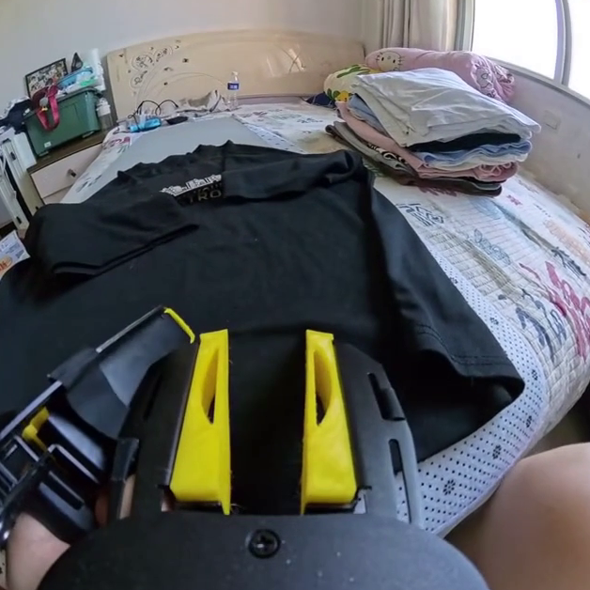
**Question:** camera to pixel (387, 125) distance pls
Answer in cm.
**Answer:** roughly 50.1 cm

**Question:** please estimate depth for pixel (332, 424)
Answer in cm.
**Answer:** roughly 7.2 cm

**Question:** what depth is pixel (243, 443) at
Answer in cm.
**Answer:** roughly 13.1 cm

**Question:** What distance separates the shirt near (267, 249) from the camera in cm?
**Answer:** roughly 26.5 cm

**Question:** For this image, determine the depth of pixel (408, 345). Answer in cm.
**Answer:** roughly 15.2 cm

